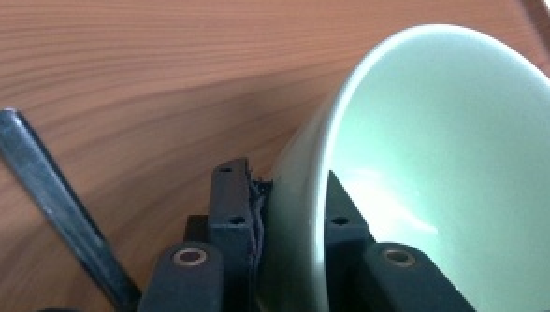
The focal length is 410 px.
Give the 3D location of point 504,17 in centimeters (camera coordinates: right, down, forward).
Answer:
(14.2, -8.6, 27.6)

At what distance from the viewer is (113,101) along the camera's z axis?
0.119 metres

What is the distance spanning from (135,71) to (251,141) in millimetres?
44

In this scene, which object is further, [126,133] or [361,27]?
[361,27]

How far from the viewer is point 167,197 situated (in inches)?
4.66

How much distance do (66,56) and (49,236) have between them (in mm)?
53

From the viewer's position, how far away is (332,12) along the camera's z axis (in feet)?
0.613

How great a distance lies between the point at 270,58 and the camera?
15.8 centimetres

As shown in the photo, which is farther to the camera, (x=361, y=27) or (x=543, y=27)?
(x=543, y=27)

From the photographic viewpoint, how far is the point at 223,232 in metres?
0.075

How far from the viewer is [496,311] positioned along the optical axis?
15.0 cm

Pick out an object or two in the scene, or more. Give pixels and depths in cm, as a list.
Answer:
- bowl [453,198]: 16.2 cm

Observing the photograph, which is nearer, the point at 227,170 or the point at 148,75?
the point at 227,170

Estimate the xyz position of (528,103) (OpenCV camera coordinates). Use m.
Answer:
(0.077, -0.016, 0.134)

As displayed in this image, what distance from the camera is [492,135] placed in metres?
0.146

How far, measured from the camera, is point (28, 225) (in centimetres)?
9.6

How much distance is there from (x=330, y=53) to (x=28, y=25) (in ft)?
0.376

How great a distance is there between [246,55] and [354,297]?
0.104 m
